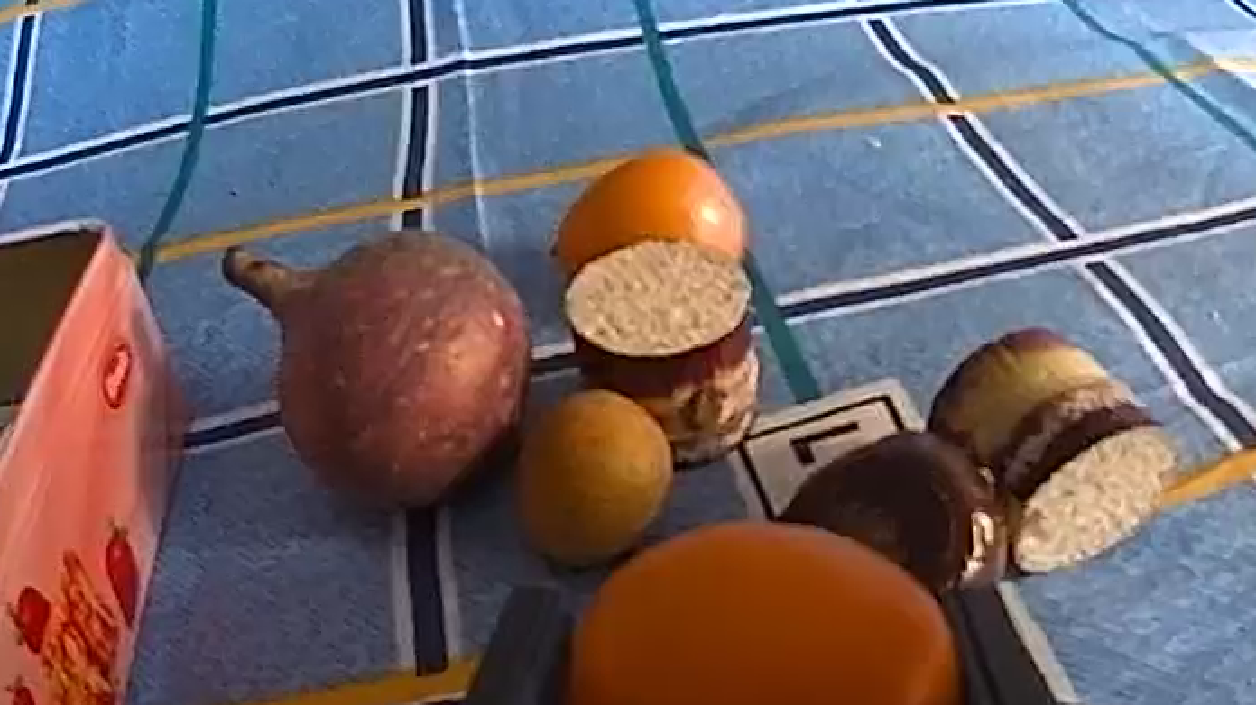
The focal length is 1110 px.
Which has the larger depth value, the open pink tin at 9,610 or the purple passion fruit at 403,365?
The purple passion fruit.
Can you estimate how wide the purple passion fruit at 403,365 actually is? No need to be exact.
5 centimeters.
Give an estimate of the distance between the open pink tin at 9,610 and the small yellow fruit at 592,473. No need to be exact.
10 centimeters.
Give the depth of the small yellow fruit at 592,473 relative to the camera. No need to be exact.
18 centimeters.
